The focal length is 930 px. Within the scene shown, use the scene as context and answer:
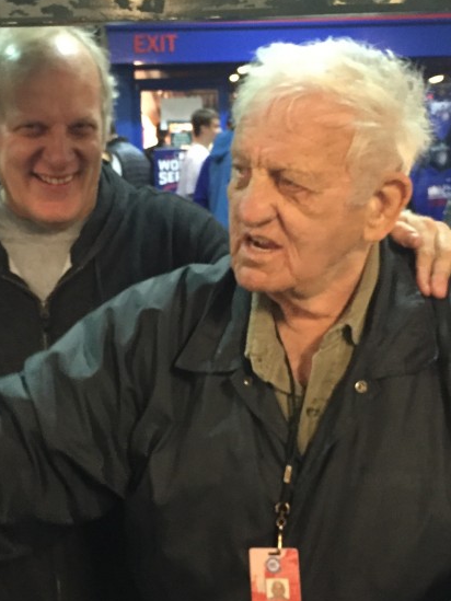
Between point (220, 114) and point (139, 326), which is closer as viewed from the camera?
point (139, 326)

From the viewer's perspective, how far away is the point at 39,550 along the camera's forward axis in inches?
60.9

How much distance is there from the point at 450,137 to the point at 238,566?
7883 mm

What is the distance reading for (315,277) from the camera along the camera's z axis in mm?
1320

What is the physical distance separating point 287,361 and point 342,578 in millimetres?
312

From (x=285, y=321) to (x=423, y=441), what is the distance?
266 mm

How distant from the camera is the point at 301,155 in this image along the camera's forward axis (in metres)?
1.27

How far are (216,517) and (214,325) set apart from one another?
0.28m

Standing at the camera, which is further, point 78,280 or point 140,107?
point 140,107

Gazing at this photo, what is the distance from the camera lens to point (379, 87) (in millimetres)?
1303

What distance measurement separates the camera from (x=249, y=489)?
1.28 metres

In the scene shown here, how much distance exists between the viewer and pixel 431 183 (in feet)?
28.8

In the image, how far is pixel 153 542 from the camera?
4.41ft

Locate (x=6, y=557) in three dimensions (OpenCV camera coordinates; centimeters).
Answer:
(-33, 39, 140)

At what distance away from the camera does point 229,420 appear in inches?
51.4

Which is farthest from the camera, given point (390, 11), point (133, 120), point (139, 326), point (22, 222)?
point (133, 120)

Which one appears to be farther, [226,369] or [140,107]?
[140,107]

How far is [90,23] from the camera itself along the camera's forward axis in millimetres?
1160

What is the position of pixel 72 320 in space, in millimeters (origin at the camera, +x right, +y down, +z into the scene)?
(-264, 34, 1597)

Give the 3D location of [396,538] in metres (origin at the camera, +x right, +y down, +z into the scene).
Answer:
(0.23, 0.32, 1.26)

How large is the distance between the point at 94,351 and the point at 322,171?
1.39 ft

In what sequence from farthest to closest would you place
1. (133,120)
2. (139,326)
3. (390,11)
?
(133,120), (139,326), (390,11)

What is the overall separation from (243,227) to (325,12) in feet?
1.01
